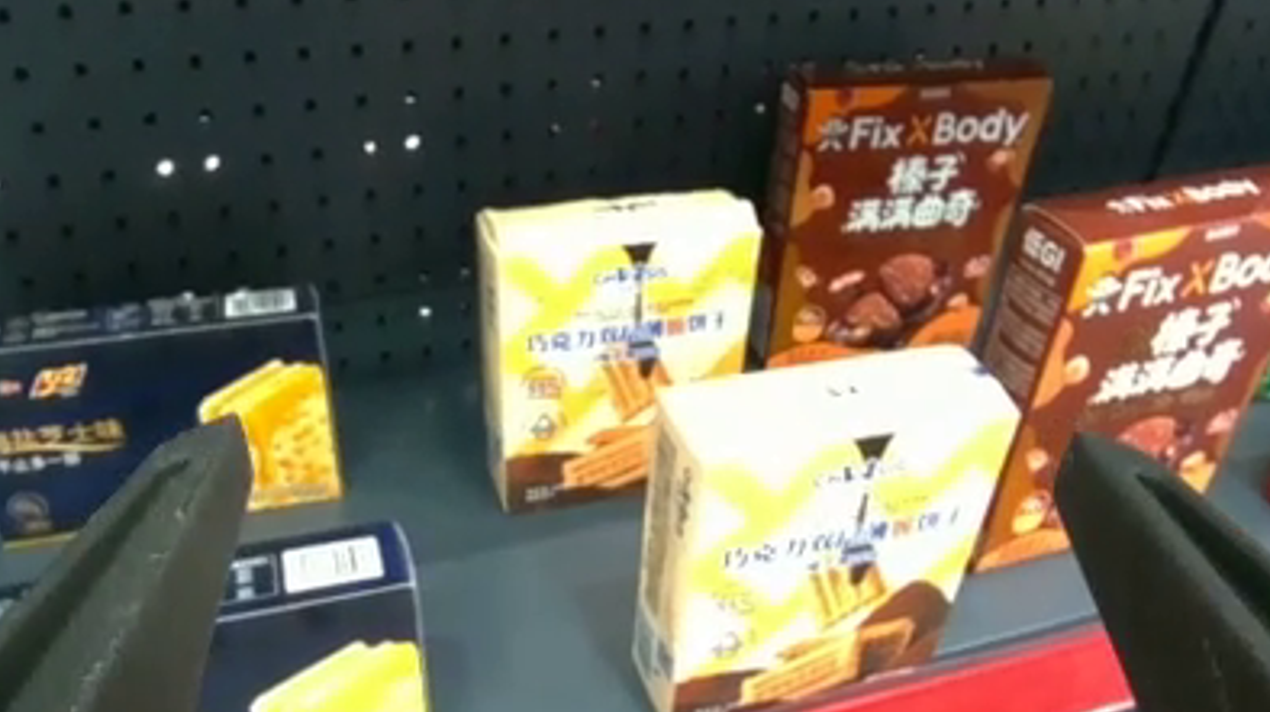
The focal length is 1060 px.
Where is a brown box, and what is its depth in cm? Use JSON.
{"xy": [1158, 269], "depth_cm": 42.5}
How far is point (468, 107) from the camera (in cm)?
55.5
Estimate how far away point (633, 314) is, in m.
0.518
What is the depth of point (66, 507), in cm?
50.9
